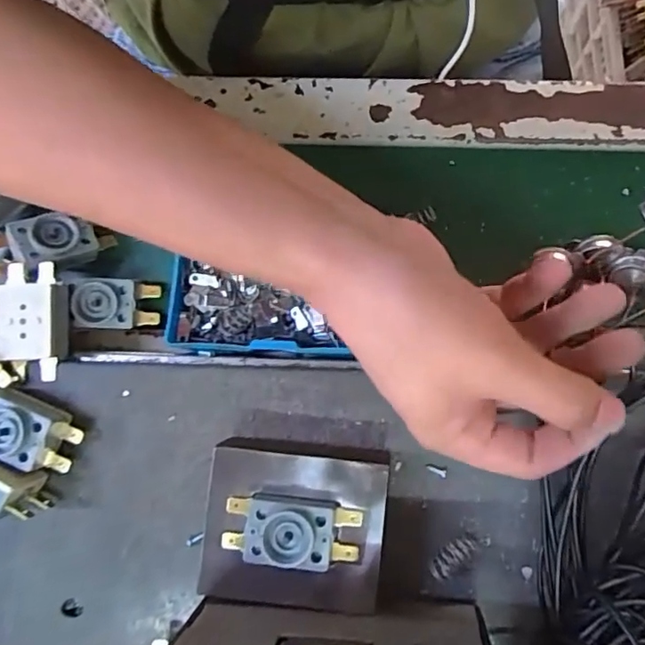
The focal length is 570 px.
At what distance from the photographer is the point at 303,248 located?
7.93 inches

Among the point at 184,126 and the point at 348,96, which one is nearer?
the point at 184,126

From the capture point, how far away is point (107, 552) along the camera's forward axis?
0.984 ft

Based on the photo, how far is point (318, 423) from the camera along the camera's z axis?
0.287 m

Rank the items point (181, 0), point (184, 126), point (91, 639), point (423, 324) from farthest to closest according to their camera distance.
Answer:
1. point (181, 0)
2. point (91, 639)
3. point (184, 126)
4. point (423, 324)

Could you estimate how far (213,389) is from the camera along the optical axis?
296 millimetres

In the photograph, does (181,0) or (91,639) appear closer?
(91,639)

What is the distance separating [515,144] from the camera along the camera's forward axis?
12.08 inches

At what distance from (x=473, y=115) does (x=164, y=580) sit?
0.966ft

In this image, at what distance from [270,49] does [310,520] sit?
0.266m

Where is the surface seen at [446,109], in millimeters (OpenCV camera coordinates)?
(72, -123, 313)

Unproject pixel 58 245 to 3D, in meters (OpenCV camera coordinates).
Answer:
(-0.137, -0.042, 0.316)

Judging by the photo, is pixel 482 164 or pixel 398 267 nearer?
pixel 398 267

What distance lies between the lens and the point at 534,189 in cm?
30.5

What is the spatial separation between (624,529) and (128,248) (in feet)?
0.981

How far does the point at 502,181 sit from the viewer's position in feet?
1.013

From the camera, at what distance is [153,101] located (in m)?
0.230

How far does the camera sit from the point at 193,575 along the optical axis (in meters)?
0.293

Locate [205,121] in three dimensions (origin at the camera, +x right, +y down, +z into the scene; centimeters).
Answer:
(-4.5, -8.0, 22.6)

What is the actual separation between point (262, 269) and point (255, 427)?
10.5 centimetres

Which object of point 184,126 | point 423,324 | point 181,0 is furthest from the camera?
point 181,0

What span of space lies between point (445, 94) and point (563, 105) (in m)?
0.068

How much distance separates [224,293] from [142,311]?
5.0 cm
